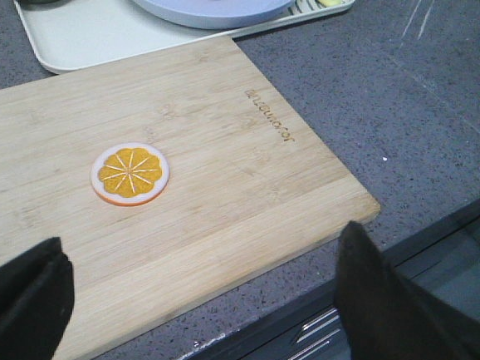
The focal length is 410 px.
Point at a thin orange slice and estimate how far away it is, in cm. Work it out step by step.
Pixel: (129, 174)
Opposite edges: (90, 174), (168, 174)
Apparent span = 168 - 90 = 78 px
Physical span ~ 5.7 cm
Depth = focal length * physical span / apparent span = 410 * 5.7 / 78 = 30.0 cm
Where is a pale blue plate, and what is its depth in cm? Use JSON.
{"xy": [183, 16], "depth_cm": 41.7}
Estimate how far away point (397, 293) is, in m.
0.081
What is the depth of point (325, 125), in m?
0.373
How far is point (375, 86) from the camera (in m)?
0.410
